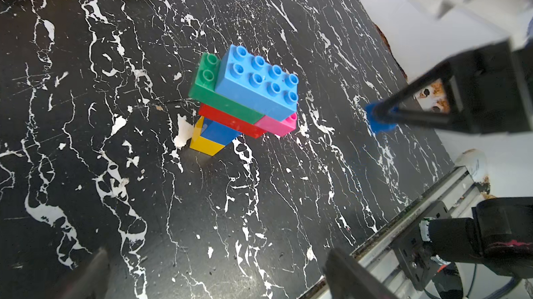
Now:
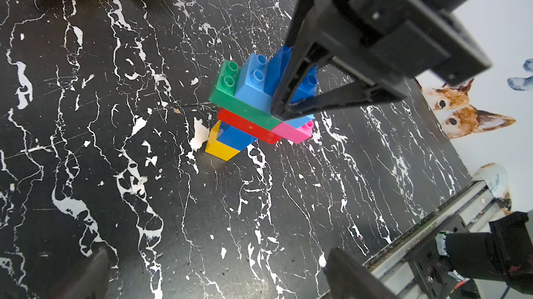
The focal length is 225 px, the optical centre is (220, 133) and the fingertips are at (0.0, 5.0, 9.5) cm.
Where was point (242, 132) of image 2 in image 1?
[226, 128]
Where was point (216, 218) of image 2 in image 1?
[202, 217]
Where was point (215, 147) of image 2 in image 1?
[200, 143]
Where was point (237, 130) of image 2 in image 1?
[220, 126]
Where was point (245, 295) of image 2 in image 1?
[233, 293]
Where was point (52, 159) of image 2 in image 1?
[23, 164]
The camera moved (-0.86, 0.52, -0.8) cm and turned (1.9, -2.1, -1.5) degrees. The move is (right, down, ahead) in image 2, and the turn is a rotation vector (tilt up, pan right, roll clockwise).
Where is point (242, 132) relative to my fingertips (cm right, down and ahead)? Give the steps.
Same point in image 1: (226, 128)
Lens distortion: small
Without the rotation = (226, 128) rotated by (-1.9, 2.1, 1.5) degrees = (234, 136)
Parallax in x = 234 - 242 = -8 px, too small to triangulate
Depth ~ 22.3 cm
Right of the camera = (x - centre x) * depth / focal length = (242 - 220) * 22.3 / 225 = 2.2 cm
Down from the camera = (y - centre y) * depth / focal length = (132 - 133) * 22.3 / 225 = -0.1 cm
Offset = (right, down, depth) - fingertips = (2.2, -0.1, 22.3) - (0.0, 5.0, 9.5) = (2.2, -5.1, 12.8) cm
If I closed now, would that point be between the fingertips? no
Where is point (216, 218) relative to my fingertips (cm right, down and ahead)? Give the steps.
Same point in image 1: (202, 217)
Lens distortion: small
Without the rotation = (202, 217) rotated by (-1.9, 2.1, 1.5) degrees = (208, 225)
Parallax in x = 208 - 216 = -8 px, too small to triangulate
Depth ~ 25.6 cm
Right of the camera ~ -0.4 cm
Down from the camera ~ 9.0 cm
Offset = (right, down, depth) - fingertips = (-0.4, 9.0, 25.6) - (0.0, 5.0, 9.5) = (-0.4, 4.0, 16.1) cm
If I closed now, would that point be between the fingertips? no
